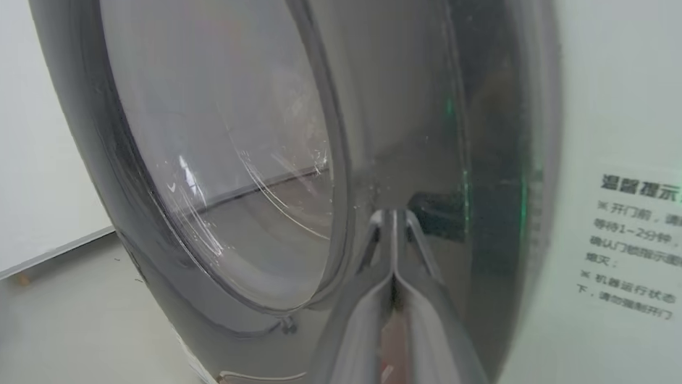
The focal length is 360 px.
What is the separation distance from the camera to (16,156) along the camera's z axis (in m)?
0.88

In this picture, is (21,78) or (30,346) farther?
(21,78)

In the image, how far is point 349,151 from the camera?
13.4 cm

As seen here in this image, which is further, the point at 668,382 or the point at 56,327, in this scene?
the point at 56,327

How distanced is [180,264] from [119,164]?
11.5cm

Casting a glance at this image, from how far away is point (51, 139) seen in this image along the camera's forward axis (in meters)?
0.93

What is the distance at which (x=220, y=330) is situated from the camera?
294 millimetres

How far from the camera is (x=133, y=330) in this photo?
74.4cm

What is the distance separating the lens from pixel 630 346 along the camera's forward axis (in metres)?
0.10

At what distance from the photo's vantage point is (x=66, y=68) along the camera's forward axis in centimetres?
33.1

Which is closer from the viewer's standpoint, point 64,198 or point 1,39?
point 1,39

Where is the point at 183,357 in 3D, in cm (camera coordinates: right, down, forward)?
(-28.3, 29.7, 64.9)

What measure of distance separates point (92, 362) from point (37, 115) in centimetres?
59.6

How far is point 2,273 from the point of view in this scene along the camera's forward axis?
0.88 m

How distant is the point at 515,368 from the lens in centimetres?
12.8

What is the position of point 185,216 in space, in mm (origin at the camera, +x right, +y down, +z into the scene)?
(-142, 23, 340)

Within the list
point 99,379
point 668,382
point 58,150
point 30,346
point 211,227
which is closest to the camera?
point 668,382

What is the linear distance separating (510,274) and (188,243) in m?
0.29

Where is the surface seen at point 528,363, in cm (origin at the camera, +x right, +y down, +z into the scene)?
(7.1, 6.5, 12.4)

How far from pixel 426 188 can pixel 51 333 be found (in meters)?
0.94

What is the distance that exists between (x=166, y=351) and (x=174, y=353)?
0.062 feet

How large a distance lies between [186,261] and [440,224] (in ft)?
0.90

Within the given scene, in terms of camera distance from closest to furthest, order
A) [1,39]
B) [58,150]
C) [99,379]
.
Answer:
[99,379] < [1,39] < [58,150]
